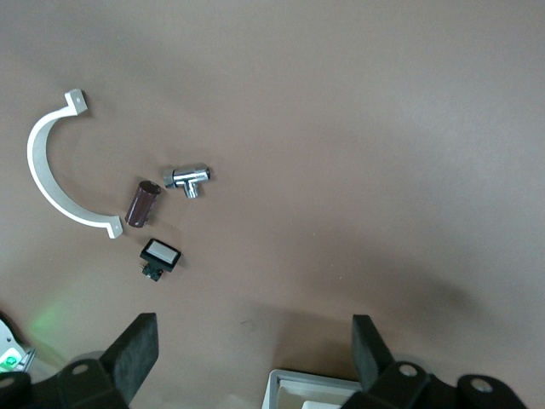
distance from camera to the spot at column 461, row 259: 470mm
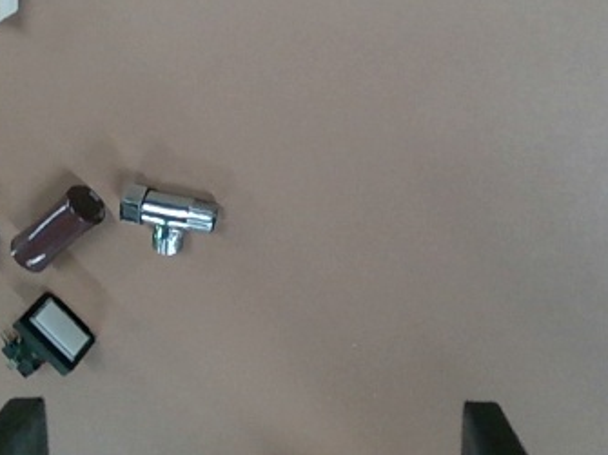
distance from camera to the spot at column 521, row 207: 416mm
